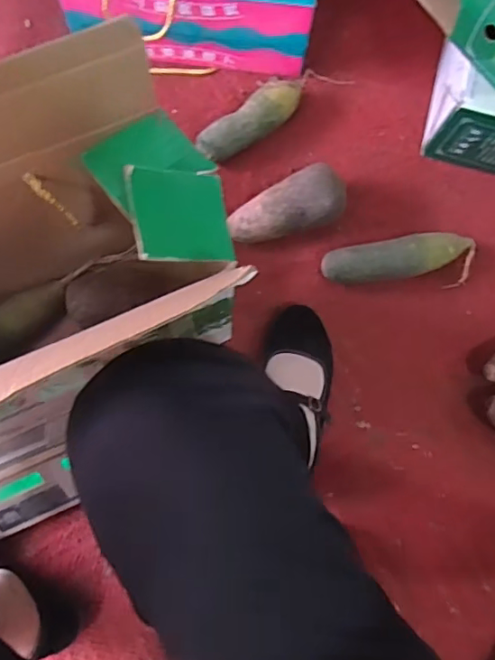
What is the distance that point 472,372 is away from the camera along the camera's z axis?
0.72m

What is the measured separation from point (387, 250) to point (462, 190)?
7.32 inches

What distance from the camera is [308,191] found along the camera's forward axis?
70.3 centimetres

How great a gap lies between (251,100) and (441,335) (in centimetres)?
41.8

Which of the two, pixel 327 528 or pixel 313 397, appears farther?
pixel 313 397

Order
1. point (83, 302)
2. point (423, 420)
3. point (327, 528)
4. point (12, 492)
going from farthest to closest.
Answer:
point (423, 420)
point (12, 492)
point (83, 302)
point (327, 528)

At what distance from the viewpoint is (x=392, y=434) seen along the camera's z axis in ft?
2.33

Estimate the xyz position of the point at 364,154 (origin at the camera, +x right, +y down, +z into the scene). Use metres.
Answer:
(0.169, -0.253, 0.773)

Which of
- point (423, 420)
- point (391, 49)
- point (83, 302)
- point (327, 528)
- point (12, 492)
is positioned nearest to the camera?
point (327, 528)

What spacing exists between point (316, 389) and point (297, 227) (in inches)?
8.64

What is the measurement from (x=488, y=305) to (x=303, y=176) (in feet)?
1.01

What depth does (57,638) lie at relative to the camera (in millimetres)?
609

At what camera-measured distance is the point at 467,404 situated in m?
0.72

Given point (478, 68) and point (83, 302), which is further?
point (478, 68)

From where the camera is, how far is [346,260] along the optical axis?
27.92 inches

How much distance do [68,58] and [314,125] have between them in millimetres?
536

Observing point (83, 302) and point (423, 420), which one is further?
point (423, 420)

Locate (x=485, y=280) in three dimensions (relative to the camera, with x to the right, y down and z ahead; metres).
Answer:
(0.336, -0.070, 0.765)

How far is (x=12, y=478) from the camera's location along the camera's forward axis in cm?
62.4

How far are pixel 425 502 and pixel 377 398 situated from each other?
142 mm

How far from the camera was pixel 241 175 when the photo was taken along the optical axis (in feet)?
2.48

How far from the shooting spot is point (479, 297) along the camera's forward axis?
751 millimetres

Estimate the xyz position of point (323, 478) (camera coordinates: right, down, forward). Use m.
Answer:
(0.093, 0.182, 0.666)
